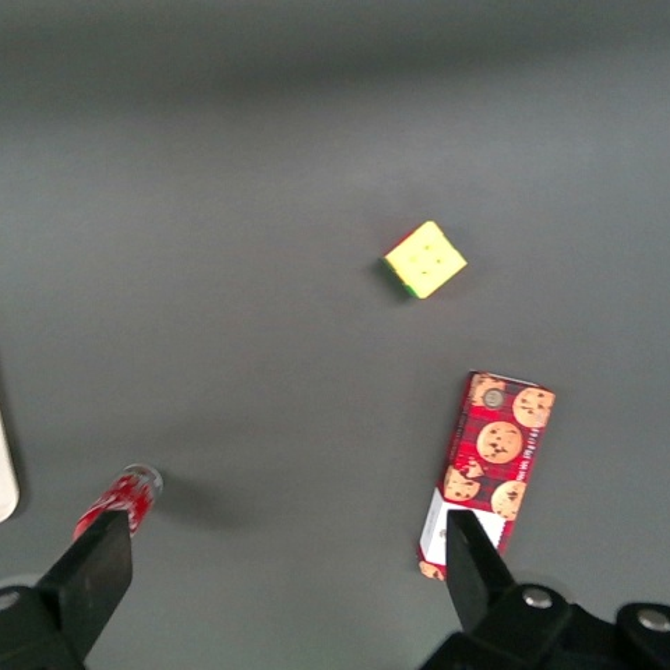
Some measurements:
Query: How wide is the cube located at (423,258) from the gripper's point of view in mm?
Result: around 60 mm
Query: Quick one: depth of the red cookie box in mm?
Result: around 573 mm
